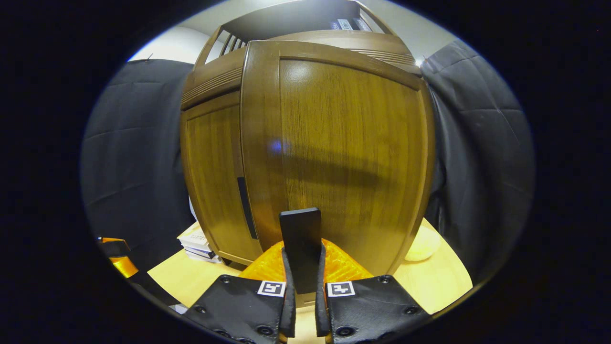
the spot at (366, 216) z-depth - 0.139m
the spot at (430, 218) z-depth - 0.710m
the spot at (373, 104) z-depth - 0.110m
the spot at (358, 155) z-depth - 0.125m
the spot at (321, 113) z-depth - 0.118m
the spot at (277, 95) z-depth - 0.114m
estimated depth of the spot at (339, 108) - 0.115m
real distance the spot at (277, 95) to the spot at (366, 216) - 0.153m
